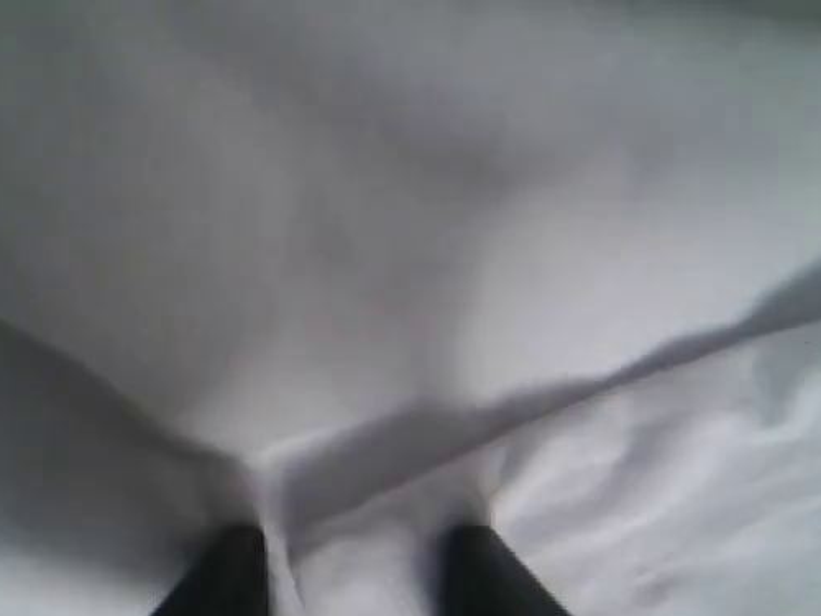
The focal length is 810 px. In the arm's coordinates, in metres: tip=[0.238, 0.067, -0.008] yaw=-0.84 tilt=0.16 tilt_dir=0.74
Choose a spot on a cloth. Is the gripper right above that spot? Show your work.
Cloth: pixel (375, 247)
Going straight down, the gripper lands at: (351, 578)
Offset right in the image ≈ 0.002 m
Offset up in the image ≈ 0.049 m
Image right, in the arm's axes = (cos(yaw), sin(yaw)) = (cos(-0.84), sin(-0.84)) = (0.667, -0.745)
Image up, in the arm's axes = (-sin(yaw), cos(yaw)) = (0.745, 0.667)
Move = offset right × image right + offset up × image up = 0.002 × (0.667, -0.745) + 0.049 × (0.745, 0.667) = (0.038, 0.031) m
Target = tip + move = (0.238, 0.067) + (0.038, 0.031) = (0.276, 0.098) m
Distance to move = √(0.038² + 0.031²) = 0.049 m
Lined up (within 0.02 m)? 0.049 ≥ 0.02, so no
